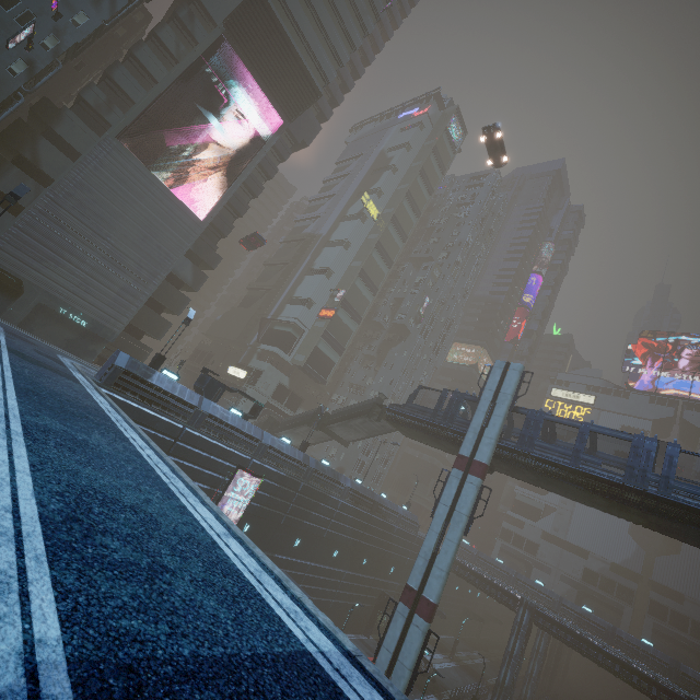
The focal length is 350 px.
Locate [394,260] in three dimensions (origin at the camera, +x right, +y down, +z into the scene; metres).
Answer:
(7.74, -15.57, 61.12)

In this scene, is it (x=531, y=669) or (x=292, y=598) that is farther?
(x=531, y=669)

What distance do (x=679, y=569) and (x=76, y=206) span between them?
323ft

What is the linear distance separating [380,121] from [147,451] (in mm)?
88593

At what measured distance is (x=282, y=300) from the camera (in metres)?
56.8

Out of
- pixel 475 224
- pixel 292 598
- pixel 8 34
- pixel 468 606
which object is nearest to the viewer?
pixel 292 598

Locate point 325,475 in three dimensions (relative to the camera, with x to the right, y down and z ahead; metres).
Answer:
(-2.30, 11.72, 32.75)

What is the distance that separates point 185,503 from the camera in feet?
23.3

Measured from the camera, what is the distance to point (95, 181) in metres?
26.2

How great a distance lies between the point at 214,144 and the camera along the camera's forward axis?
1969 inches

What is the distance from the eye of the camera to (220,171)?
51031 millimetres

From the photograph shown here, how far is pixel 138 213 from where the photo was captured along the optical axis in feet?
93.2

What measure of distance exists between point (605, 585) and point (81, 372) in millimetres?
88495

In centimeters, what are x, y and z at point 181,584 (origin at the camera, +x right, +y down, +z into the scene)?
(-200, 278, 414)

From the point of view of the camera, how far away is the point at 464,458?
24703mm

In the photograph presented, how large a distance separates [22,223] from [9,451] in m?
27.3

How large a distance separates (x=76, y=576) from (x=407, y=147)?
73417 mm

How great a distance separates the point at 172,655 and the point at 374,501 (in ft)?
127

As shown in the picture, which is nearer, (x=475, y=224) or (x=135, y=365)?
(x=135, y=365)

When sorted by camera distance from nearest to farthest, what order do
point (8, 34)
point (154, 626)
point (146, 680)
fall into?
1. point (146, 680)
2. point (154, 626)
3. point (8, 34)

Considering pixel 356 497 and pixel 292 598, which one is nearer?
pixel 292 598

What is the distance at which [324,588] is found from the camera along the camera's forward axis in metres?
34.1

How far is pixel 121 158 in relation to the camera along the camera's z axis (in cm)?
2712
